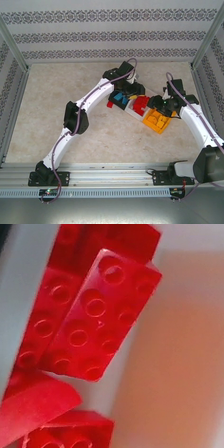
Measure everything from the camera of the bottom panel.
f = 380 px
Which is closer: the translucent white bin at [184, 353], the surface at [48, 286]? The surface at [48, 286]
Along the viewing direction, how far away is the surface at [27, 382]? 15.9 centimeters
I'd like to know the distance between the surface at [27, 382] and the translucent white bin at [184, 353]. 8.0 centimeters
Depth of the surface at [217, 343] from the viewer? 17.6 centimeters
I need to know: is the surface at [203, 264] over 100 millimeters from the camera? Yes
